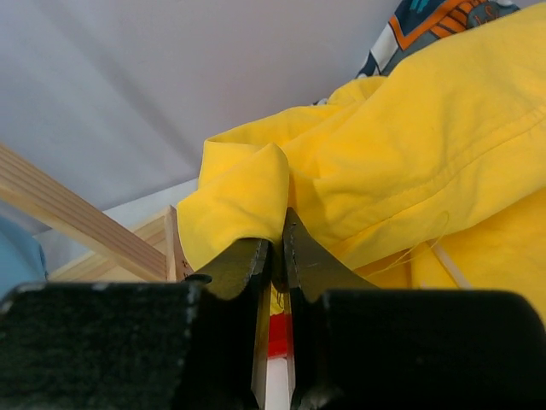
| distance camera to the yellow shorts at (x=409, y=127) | 183 mm |
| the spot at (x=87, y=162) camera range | 577 mm |
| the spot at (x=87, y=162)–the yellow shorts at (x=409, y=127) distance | 563 mm |
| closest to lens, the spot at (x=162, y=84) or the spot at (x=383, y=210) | the spot at (x=383, y=210) |
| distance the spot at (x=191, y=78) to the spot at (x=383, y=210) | 379 mm |
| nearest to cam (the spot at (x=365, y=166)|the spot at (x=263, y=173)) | the spot at (x=263, y=173) |
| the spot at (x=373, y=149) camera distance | 179 mm |
